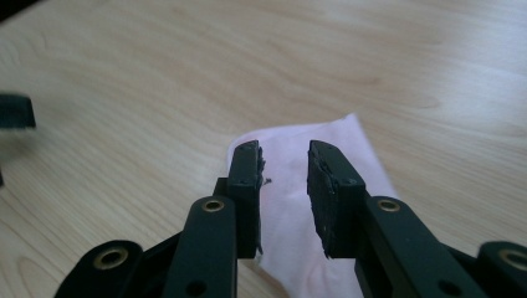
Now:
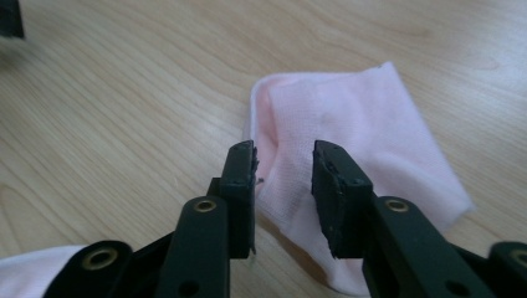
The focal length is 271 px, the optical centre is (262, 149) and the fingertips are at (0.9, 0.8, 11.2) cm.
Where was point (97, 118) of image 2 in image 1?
[100, 187]
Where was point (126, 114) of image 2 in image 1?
[124, 181]
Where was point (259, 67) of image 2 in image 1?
[235, 127]
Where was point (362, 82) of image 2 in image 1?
[329, 133]
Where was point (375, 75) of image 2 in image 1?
[340, 126]
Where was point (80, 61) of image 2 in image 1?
[84, 138]
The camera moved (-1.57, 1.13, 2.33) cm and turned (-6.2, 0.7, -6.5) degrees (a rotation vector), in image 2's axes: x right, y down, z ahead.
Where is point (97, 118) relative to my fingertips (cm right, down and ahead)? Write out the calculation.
In image 1: (100, 187)
Lens distortion: small
With the camera's turn undone = (100, 187) rotated by (6.2, -0.7, 6.5) degrees = (95, 139)
Parallax in y = 139 − 118 = 21 px
Pixels from centre = 139 − 149 = -10 px
Depth = (focal length × move down − pixels from centre × move ahead) / parallax = (271 × 1.13 − (-10) × 2.33) / 21 = (306.23 − (-23.3)) / 21 = 329.53 / 21 = 15.7 cm
Right of the camera = (x − centre x) × depth / focal length = (97 − 262) × 15.7 / 271 = -9.6 cm
Down from the camera = (y − centre y) × depth / focal length = (118 − 149) × 15.7 / 271 = -1.8 cm
From the fingertips = (right, down, depth) − fingertips = (-9.6, -1.8, 15.7) − (0.9, 0.8, 11.2) = (-10.5, -2.6, 4.5) cm
Between the fingers? no
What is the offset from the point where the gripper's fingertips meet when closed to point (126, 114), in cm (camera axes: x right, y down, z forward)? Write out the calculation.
In image 1: (124, 181)
Lens distortion: small
With the camera's turn undone = (124, 181) rotated by (6.2, -0.7, 6.5) degrees = (119, 136)
Parallax in y = 136 − 114 = 22 px
Pixels from centre = 136 − 149 = -13 px
Depth = (focal length × move down − pixels from centre × move ahead) / parallax = (271 × 1.13 − (-13) × 2.33) / 22 = (306.23 − (-30.29)) / 22 = 336.52 / 22 = 15.3 cm
Right of the camera = (x − centre x) × depth / focal length = (126 − 262) × 15.3 / 271 = -7.7 cm
Down from the camera = (y − centre y) × depth / focal length = (114 − 149) × 15.3 / 271 = -2.0 cm
From the fingertips = (right, down, depth) − fingertips = (-7.7, -2.0, 15.3) − (0.9, 0.8, 11.2) = (-8.6, -2.8, 4.1) cm
Between the fingers? no
